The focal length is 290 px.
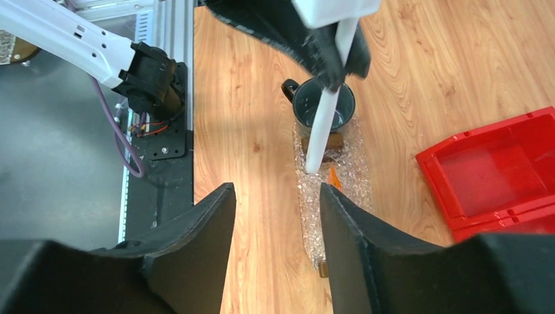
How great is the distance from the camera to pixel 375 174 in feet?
1.550

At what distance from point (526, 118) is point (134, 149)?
24.33 inches

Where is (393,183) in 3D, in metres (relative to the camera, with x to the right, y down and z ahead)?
(0.187, 0.043, 0.464)

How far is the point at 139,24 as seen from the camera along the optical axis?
0.629 metres

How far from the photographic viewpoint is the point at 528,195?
43.2cm

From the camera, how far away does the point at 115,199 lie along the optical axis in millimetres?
506

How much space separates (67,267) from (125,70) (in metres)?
0.426

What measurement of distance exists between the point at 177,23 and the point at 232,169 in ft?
1.166

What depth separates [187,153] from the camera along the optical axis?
1.707 ft

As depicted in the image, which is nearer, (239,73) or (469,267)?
(469,267)

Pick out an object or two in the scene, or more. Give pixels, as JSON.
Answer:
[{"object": "toothbrush", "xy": [325, 124]}]

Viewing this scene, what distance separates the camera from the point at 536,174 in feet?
1.439

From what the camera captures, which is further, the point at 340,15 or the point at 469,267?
the point at 340,15

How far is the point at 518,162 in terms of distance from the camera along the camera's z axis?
1.472ft

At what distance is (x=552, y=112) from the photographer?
390 mm

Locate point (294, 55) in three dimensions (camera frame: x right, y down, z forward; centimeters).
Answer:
(0.7, -4.2, 11.8)

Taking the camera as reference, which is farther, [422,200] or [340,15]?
[422,200]

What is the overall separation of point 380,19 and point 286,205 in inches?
15.96
